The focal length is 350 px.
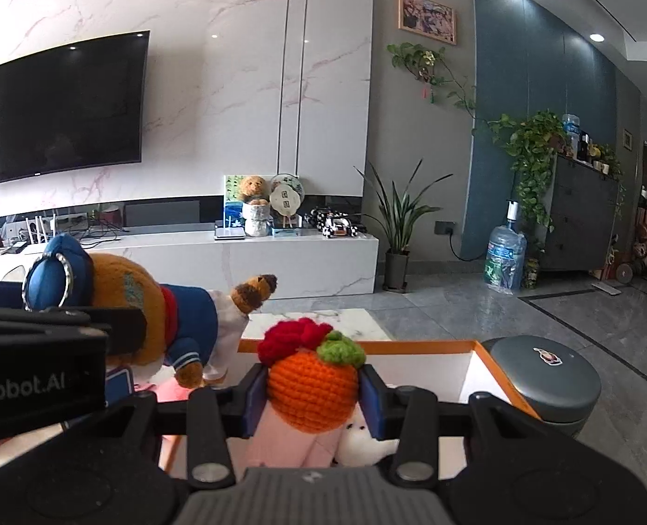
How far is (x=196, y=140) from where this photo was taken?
1601 millimetres

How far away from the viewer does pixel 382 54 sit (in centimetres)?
174.4

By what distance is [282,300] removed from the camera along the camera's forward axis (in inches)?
66.33

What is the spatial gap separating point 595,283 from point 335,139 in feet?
8.30

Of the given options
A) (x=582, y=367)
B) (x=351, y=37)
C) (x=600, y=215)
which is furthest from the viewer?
(x=600, y=215)

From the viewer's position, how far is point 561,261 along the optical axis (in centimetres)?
218.6

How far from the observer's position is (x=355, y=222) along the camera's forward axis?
1.89 metres

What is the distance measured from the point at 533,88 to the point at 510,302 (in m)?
1.66

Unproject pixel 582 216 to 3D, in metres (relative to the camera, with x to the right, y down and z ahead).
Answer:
(2.004, -0.402, 2.143)

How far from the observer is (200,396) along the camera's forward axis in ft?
0.28

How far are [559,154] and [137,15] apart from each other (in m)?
2.71

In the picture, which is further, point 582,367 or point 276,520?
point 582,367

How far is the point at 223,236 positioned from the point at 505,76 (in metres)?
2.16

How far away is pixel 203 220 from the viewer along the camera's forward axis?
5.780ft

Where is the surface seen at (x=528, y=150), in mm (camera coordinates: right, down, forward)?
(1382, -782, 1983)

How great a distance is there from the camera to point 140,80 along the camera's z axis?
1314mm

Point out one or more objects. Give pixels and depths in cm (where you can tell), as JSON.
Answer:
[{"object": "small white plush", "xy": [361, 442]}, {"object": "grey round stool", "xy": [547, 381], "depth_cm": 46.1}, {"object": "orange crochet fruit", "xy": [313, 390], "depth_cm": 11.2}]

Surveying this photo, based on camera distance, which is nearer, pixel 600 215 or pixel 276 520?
pixel 276 520
